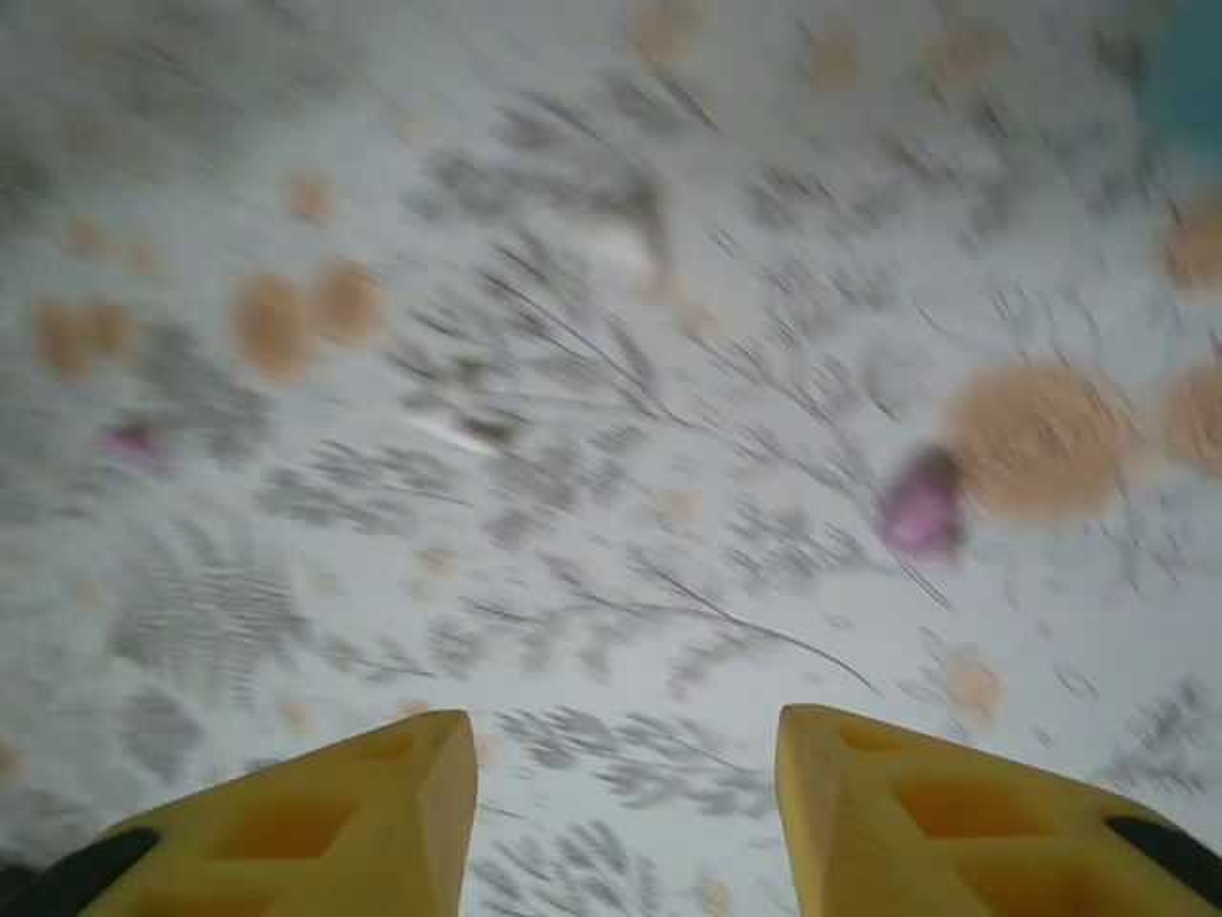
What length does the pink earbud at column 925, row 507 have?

2.7 cm

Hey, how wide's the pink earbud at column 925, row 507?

1.9 cm

